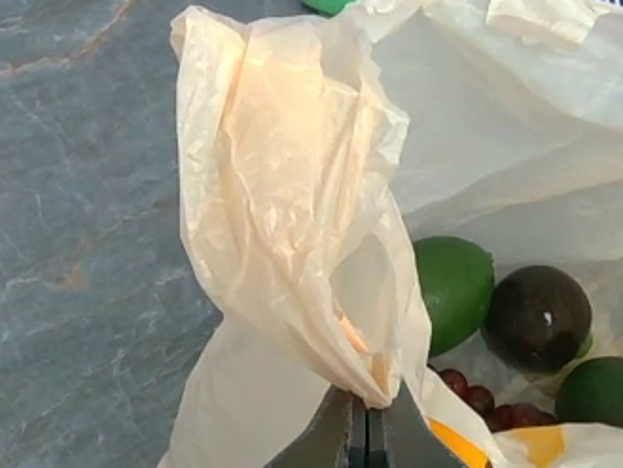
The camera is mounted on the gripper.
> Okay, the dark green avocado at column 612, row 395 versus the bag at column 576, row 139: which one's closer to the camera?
That's the bag.
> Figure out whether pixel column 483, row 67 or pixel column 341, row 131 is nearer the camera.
It's pixel column 341, row 131.
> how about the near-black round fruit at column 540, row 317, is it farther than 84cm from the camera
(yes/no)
No
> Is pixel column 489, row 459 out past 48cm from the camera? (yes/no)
No
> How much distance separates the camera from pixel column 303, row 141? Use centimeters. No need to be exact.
Roughly 13cm.
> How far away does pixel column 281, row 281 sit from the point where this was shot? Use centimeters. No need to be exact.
12cm or so.
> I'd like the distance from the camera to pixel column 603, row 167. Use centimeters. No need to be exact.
The depth is 30cm.
